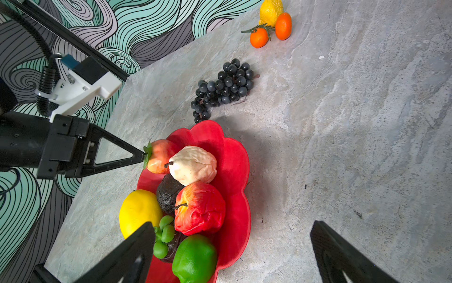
the red fruit at pixel 200,210 from gripper fingertips: 13 centimeters.
the lemon at pixel 140,210 left-right offset: Left by 15 centimeters.
depth reading for the lemon at pixel 140,210: 25 centimeters.
